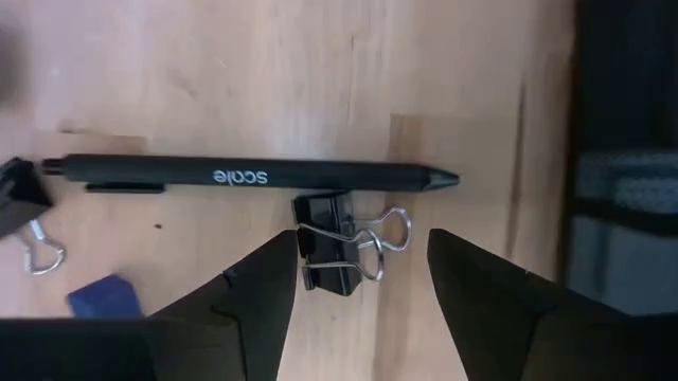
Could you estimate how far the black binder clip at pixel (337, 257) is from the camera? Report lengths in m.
~0.116 m
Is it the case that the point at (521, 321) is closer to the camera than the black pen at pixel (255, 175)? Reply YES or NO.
YES
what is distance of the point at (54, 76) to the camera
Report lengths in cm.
~12.2 cm
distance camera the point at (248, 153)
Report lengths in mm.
~121 mm
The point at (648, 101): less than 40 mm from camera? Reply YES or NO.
NO
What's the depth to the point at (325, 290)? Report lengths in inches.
~4.7 in
